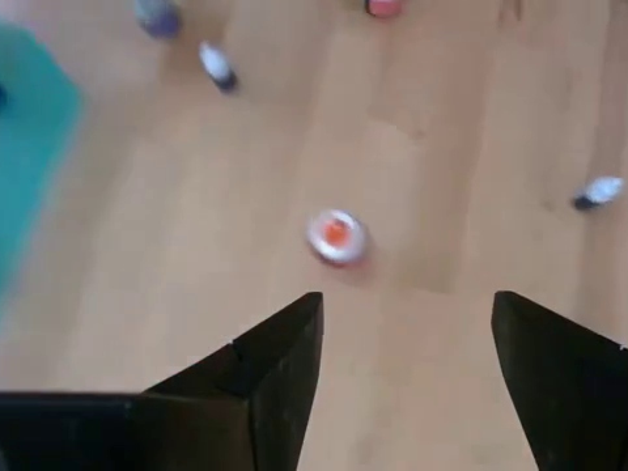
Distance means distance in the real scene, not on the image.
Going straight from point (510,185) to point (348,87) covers 16.1 cm.
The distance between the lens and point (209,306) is 34.0 cm.
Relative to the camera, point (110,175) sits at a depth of 37.1 cm.
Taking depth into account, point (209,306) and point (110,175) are 14.0 cm apart.
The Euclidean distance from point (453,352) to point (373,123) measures 19.8 cm.
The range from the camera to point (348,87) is 36.7 cm.
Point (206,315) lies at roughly 33.9 cm from the camera.
